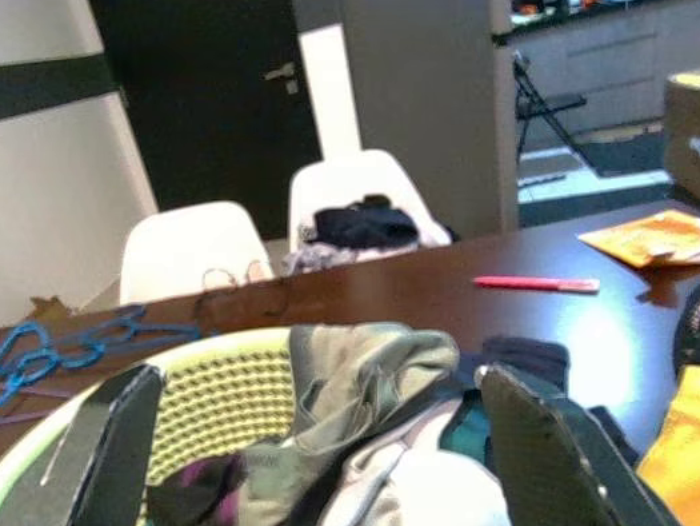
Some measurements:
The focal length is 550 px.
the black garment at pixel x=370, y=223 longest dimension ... 219 millimetres.
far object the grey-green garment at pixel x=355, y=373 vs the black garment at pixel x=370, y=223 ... The black garment.
